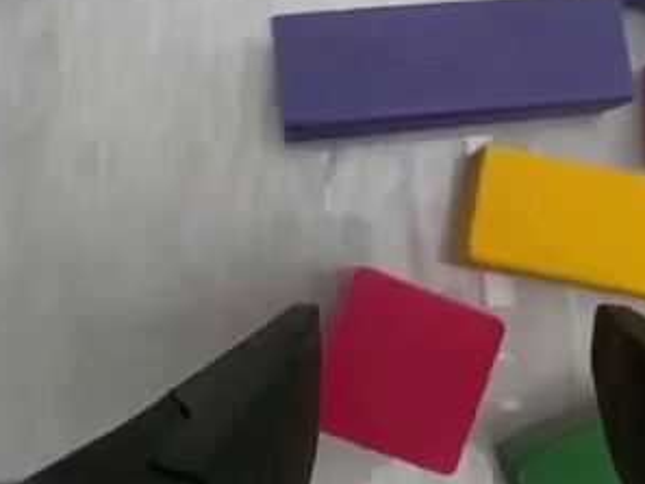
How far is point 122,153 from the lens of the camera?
0.513 ft

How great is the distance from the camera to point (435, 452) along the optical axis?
0.423ft

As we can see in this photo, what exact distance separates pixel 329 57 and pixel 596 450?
98mm

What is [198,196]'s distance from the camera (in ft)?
0.513

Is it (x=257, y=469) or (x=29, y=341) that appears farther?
(x=29, y=341)

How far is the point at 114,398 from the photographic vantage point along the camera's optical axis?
0.504 ft

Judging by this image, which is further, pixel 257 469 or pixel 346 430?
pixel 346 430

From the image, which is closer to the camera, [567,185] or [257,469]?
[257,469]

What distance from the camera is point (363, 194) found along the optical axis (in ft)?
0.517

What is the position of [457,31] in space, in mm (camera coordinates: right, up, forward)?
(29, 45, 147)

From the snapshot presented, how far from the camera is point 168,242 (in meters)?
0.156

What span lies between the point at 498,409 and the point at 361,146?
6.6 cm

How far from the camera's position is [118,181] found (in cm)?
15.6

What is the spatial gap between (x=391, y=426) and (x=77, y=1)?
0.369 ft

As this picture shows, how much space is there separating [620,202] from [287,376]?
0.096 m

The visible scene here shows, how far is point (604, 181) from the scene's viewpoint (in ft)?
0.478

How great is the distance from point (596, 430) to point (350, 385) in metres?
0.055

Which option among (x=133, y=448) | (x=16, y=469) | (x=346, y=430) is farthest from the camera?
(x=16, y=469)

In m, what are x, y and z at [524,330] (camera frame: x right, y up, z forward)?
(0.046, -0.020, 0.158)

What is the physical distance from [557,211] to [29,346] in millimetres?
114

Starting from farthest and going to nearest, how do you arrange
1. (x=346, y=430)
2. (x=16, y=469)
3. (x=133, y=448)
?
(x=16, y=469) > (x=346, y=430) > (x=133, y=448)

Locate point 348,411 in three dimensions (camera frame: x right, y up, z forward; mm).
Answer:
(5, -30, 129)

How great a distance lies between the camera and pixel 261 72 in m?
0.158
